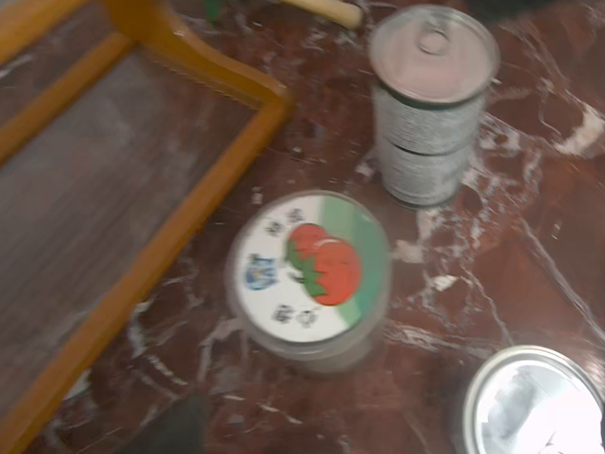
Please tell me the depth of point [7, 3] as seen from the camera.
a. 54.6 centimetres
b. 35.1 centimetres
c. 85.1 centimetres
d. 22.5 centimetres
d

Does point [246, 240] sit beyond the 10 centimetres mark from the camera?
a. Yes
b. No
a

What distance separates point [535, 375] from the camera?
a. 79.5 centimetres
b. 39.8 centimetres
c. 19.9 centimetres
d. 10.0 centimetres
c

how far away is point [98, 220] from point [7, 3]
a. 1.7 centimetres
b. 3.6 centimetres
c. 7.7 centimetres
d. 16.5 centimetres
d

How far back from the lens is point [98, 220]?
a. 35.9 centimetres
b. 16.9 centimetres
a

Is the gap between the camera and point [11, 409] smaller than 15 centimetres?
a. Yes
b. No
b

